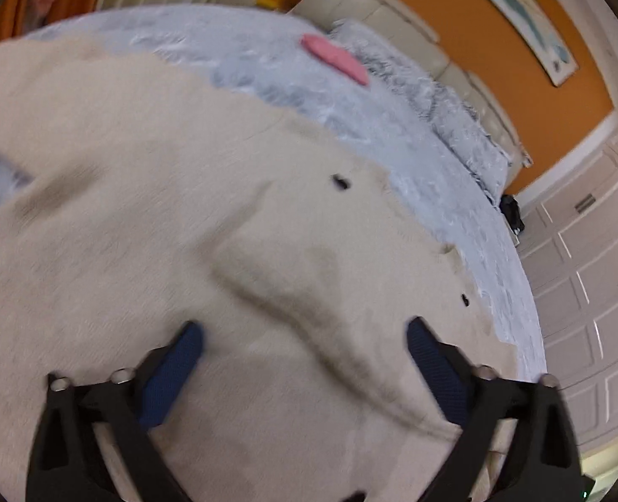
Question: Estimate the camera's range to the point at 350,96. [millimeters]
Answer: approximately 505 mm

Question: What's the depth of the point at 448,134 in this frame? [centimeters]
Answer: approximately 102.9 cm

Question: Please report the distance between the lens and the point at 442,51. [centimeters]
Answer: approximately 111.3 cm

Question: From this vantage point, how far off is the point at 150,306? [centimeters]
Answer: approximately 11.2 cm

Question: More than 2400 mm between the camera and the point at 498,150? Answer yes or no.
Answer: no

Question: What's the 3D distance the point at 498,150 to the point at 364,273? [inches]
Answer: approximately 62.2 in

